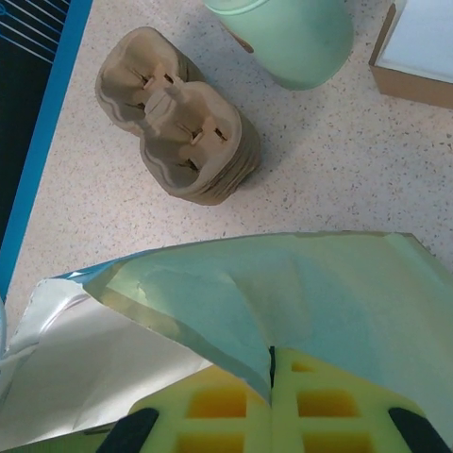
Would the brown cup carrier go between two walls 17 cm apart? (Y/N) Y
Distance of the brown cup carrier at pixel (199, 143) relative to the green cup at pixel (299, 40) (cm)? 14.8 cm
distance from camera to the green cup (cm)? 33.8 cm
